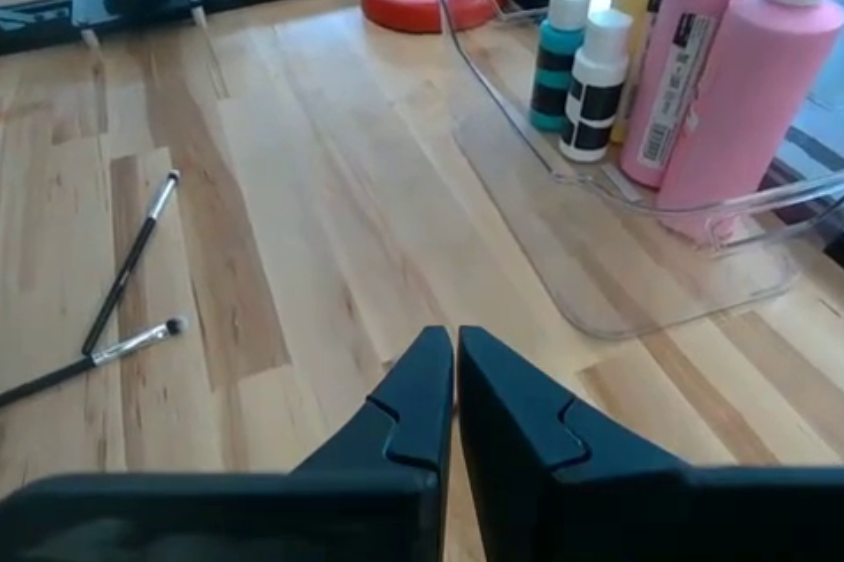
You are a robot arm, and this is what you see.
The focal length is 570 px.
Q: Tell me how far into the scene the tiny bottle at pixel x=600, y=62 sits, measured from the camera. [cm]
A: Close to 36.1 cm.
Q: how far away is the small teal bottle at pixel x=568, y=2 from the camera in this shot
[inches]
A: About 14.5 in.
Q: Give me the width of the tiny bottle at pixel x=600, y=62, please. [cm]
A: I'd estimate 3.3 cm.
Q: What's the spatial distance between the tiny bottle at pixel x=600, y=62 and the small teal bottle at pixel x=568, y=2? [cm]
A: They're about 4.7 cm apart.
